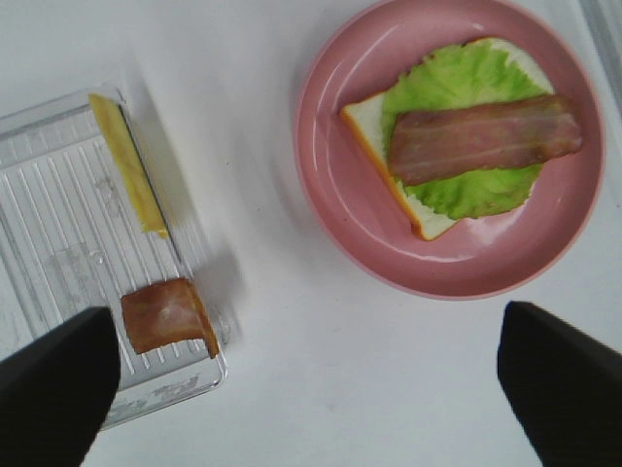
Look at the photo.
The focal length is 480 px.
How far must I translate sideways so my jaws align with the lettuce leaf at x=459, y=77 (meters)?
0.103 m right
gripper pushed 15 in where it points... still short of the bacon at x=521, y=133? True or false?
False
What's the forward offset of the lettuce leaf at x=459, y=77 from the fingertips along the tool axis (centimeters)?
22.9 cm
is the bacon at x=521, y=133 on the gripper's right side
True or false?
True
